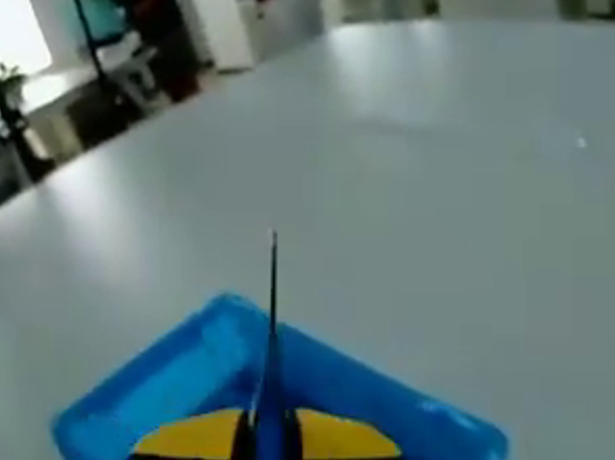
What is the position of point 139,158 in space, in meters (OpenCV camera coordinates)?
(-0.255, -0.107, 0.638)

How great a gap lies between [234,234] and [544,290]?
0.26m

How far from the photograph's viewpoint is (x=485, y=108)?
0.49 meters

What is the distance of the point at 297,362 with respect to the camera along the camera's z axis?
0.21 metres

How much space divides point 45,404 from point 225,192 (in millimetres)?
285

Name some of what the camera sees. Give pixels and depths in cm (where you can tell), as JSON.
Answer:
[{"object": "tweezers", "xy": [271, 328]}, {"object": "container", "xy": [154, 387], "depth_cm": 21.3}]

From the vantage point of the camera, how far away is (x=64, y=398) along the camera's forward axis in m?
0.26

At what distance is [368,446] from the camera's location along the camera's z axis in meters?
0.09

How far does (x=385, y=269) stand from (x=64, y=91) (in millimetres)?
2090

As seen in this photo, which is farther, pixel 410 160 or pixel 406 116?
pixel 406 116

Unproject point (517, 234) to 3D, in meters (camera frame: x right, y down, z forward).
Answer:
(0.153, 0.005, 0.299)

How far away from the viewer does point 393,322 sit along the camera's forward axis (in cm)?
26.6

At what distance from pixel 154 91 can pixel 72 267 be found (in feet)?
7.21

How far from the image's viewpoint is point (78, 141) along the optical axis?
2.51 m

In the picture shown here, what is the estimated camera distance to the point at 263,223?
15.61 inches

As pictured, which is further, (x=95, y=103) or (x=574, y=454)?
(x=95, y=103)

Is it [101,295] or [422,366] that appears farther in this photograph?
[101,295]

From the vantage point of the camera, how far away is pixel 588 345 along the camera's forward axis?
207 mm
